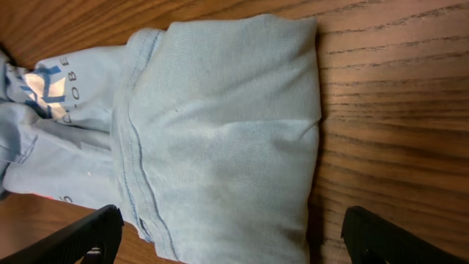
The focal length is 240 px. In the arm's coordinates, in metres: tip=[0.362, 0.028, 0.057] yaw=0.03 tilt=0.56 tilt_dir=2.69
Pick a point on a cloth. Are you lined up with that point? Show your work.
Cloth: at (181, 144)
Going straight down, the gripper lands at: (265, 186)
Offset right in the picture ≈ -0.057 m
Offset up in the picture ≈ 0.016 m
Picture right, in the arm's axes = (cos(yaw), sin(yaw)) = (cos(0.03), sin(0.03)) = (1.000, 0.030)
Picture up, in the arm's axes = (-sin(yaw), cos(yaw)) = (-0.030, 1.000)
Move = offset right * picture right + offset up * picture up = -0.057 * (1.000, 0.030) + 0.016 * (-0.030, 1.000) = (-0.057, 0.014) m
New position = tip + move = (0.362, 0.028) + (-0.057, 0.014) = (0.305, 0.042) m
Distance to move = sqrt((-0.057)^2 + 0.014^2) = 0.059 m
Lined up (within 0.02 m)? 0.059 >= 0.02, so no
